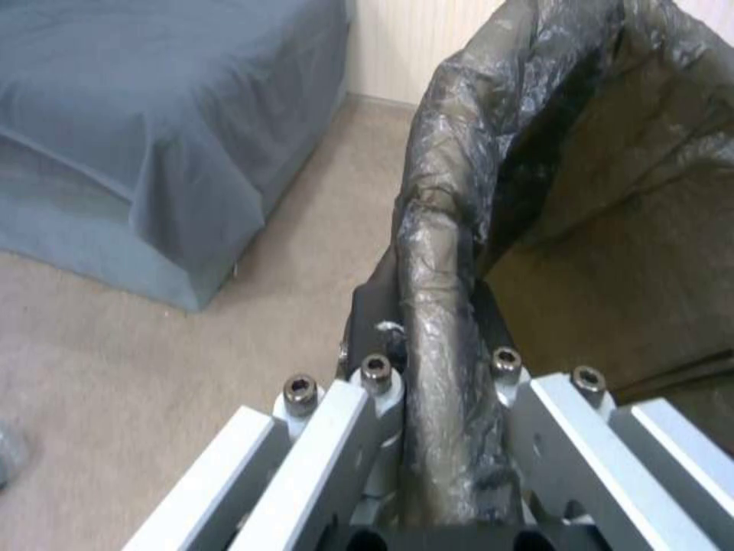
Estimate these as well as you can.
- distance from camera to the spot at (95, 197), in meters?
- approx. 0.565 meters
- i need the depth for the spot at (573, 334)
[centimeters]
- approx. 21.4 centimeters
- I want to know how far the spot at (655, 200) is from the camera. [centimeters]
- approx. 18.0 centimeters
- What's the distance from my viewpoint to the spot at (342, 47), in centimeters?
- approx. 97.0 centimeters
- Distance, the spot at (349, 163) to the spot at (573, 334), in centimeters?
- approx. 82.0 centimeters
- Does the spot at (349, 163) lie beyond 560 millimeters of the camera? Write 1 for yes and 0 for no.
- 1
